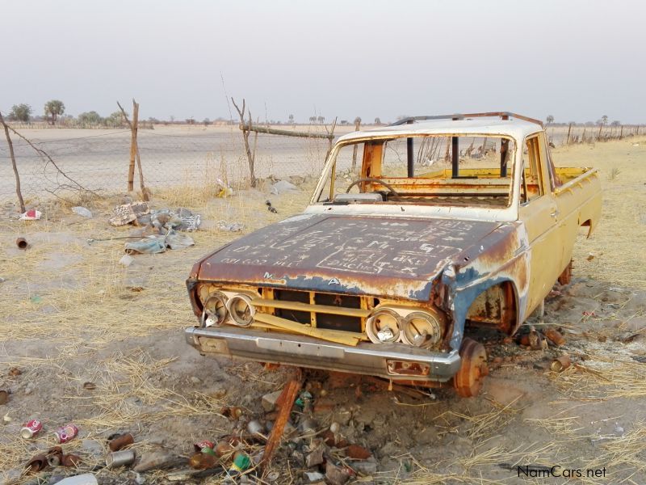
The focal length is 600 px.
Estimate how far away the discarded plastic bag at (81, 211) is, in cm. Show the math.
Endpoints: (71, 207), (92, 216)
True span ≈ 37.4 cm
Apparent span = √((92 − 71)² + (216 − 207)²) = 23 px
Distance from the camera = focal length × true span / apparent span = 600 × 37.4 / 23 = 975.7 cm
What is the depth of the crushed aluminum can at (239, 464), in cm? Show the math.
Endpoints: (230, 465), (251, 465)
True span ≈ 11.2 cm
Apparent span = 251 − 230 = 21 px
Distance from the camera = focal length × true span / apparent span = 600 × 11.2 / 21 = 320.0 cm
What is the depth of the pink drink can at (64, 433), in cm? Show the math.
Endpoints: (55, 439), (77, 428)
True span ≈ 15.0 cm
Apparent span = √((77 − 55)² + (439 − 428)²) = 25 px
Distance from the camera = focal length × true span / apparent span = 600 × 15.0 / 25 = 360.0 cm
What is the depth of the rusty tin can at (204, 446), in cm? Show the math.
Endpoints: (193, 447), (214, 444)
True span ≈ 12.0 cm
Apparent span = √((214 − 193)² + (447 − 444)²) = 21 px
Distance from the camera = focal length × true span / apparent span = 600 × 12.0 / 21 = 342.9 cm
